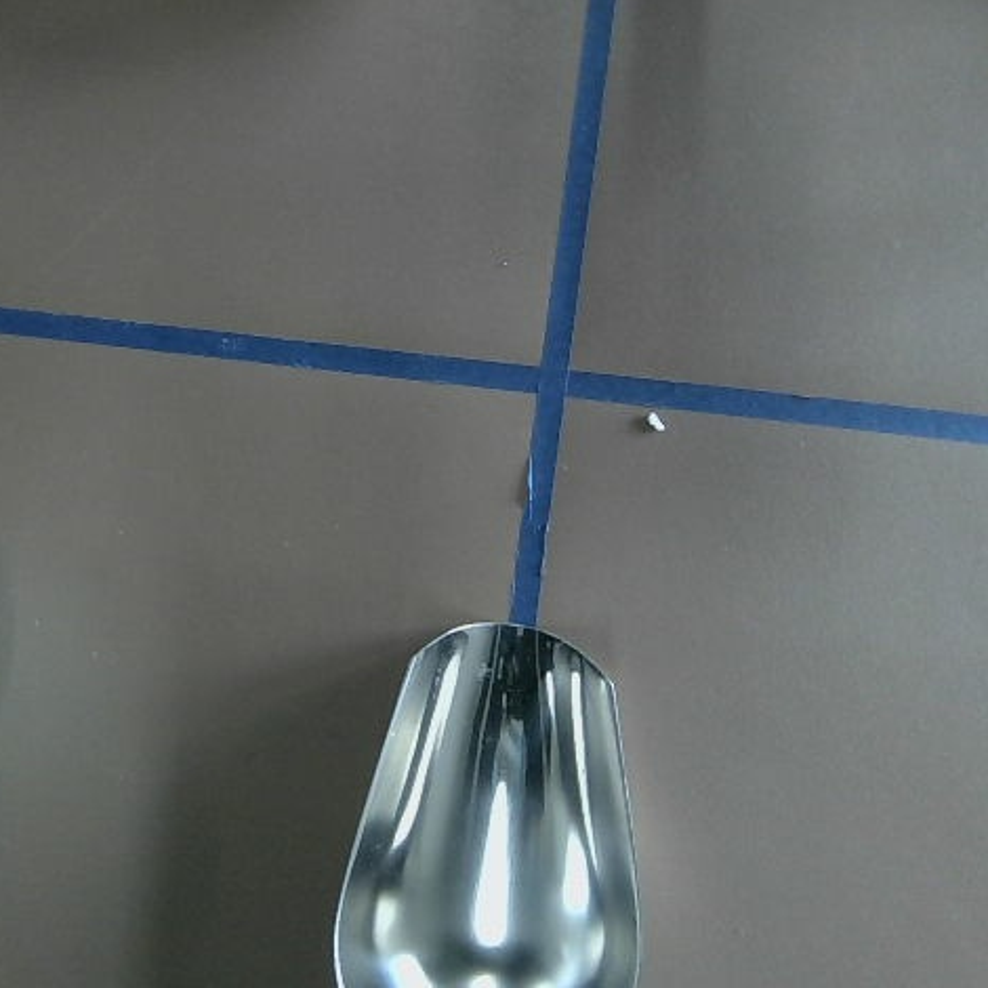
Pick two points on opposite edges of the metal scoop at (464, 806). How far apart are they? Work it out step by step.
True size ≈ 8.7 cm
Opposite edges: (366, 806), (627, 806)
Size in pixels = 627 − 366 = 261 px
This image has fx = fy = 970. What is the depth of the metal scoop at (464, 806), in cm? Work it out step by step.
Distance from the camera = focal length × true size ÷ size in pixels = 970 × 8.7 ÷ 261 = 32.3 cm
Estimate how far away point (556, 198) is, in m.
0.355
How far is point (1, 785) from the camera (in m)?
0.364
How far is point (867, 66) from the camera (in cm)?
34.8
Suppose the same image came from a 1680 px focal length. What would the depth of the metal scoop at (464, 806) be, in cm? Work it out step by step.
Distance from the camera = focal length × true size ÷ size in pixels = 1680 × 8.7 ÷ 261 = 56.0 cm
